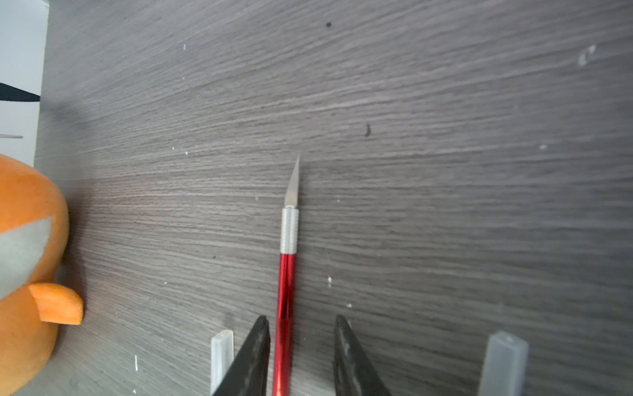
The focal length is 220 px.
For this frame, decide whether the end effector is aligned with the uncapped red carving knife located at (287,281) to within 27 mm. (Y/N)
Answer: Y
